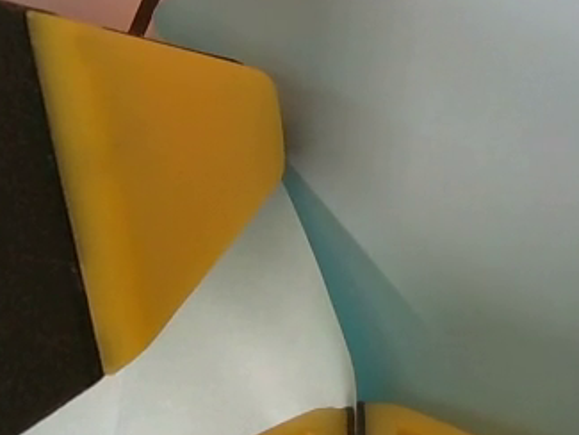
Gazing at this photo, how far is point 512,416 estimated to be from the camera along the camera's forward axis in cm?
8.6

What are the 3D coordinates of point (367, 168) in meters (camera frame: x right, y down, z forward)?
(0.011, -0.007, 0.098)

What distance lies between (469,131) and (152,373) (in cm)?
6.6

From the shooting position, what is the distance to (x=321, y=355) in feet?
0.332

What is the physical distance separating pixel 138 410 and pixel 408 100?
6.9cm

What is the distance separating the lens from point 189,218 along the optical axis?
0.246 ft

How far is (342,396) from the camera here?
99 mm

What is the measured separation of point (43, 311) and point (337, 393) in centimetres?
4.8

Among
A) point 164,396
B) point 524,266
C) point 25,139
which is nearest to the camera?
point 25,139

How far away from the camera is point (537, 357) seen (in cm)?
8.4

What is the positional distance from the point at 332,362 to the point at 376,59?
0.043 meters

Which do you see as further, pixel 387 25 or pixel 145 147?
pixel 387 25

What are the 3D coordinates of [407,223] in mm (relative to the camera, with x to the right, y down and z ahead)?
(16, 1, 94)

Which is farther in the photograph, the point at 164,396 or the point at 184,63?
the point at 164,396

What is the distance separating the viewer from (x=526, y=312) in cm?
8.5

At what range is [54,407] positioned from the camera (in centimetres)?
6.7

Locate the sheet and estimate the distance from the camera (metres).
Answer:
[576,73], 0.082 metres

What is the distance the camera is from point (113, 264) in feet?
0.222
